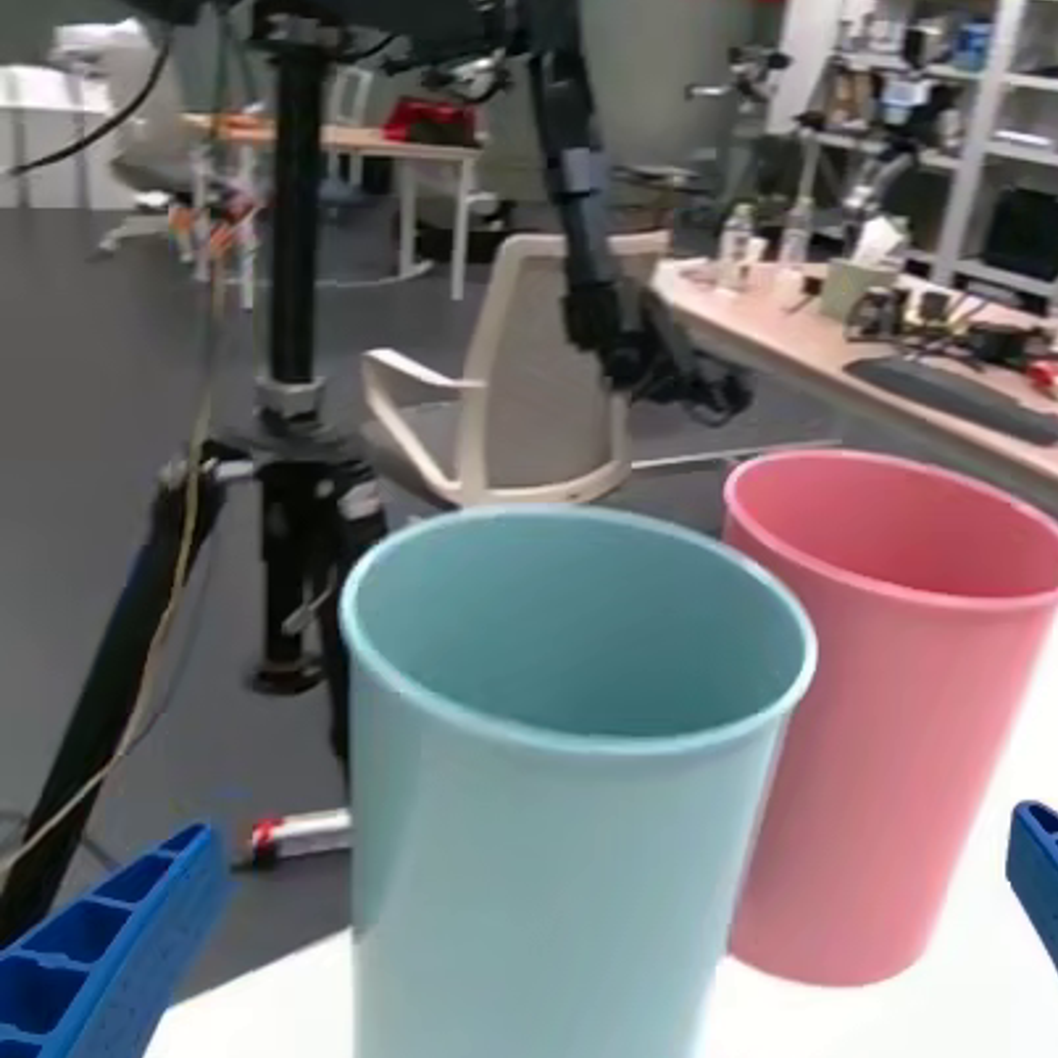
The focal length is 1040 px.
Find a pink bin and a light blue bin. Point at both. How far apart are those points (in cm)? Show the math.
Pink bin: pixel (893, 743), depth ≈ 43.6 cm
Light blue bin: pixel (572, 835), depth ≈ 30.4 cm
Offset in the image plane ≈ 12.9 cm
Depth offset = 43.6 − 30.4 = 13.2 cm
Distance = √(offset in the image plane² + depth offset²) = √(12.9² + 13.2²) = 18.5 cm
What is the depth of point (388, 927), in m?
0.353
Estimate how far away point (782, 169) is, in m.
7.733
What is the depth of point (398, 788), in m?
0.319
